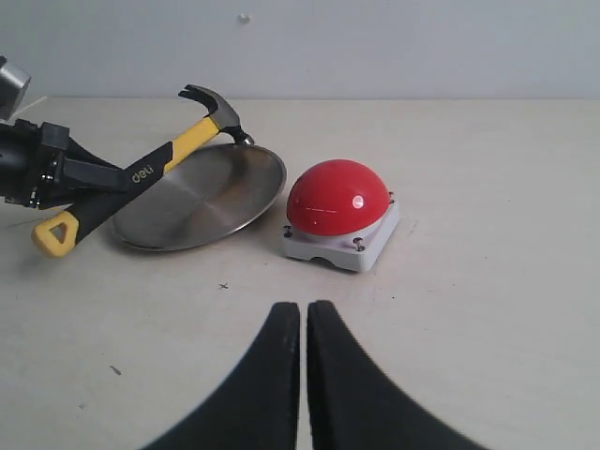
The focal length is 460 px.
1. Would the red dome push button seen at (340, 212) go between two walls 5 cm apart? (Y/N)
N
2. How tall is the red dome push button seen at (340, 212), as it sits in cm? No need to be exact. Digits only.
7
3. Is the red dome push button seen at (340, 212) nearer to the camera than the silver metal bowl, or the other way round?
red dome push button
